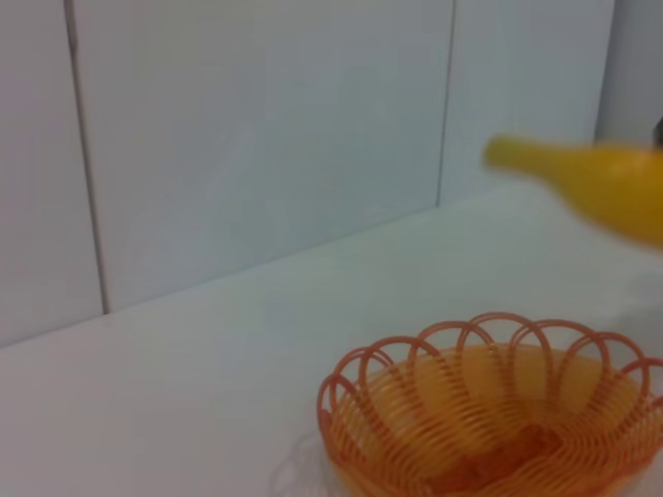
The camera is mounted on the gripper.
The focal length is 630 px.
the basket near (x=497, y=415) distance from viewpoint: 31.3 centimeters.
farther from lens, point (x=110, y=162) or point (x=320, y=292): Point (x=320, y=292).
depth at point (x=314, y=19): 50.2 centimeters.
